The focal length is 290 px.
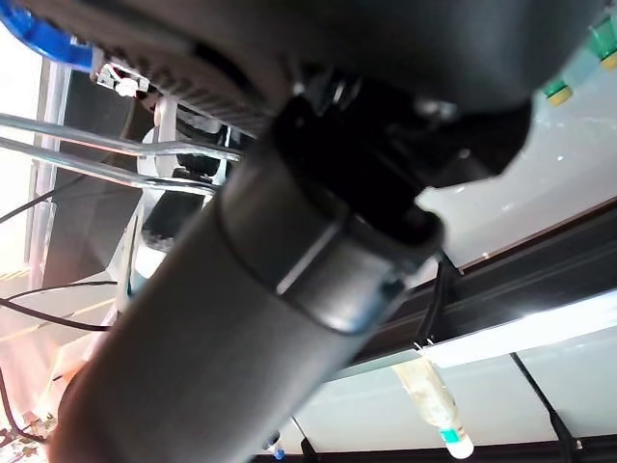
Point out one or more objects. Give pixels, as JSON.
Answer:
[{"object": "metal handle wires", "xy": [107, 146]}]

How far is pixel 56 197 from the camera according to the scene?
0.887 meters
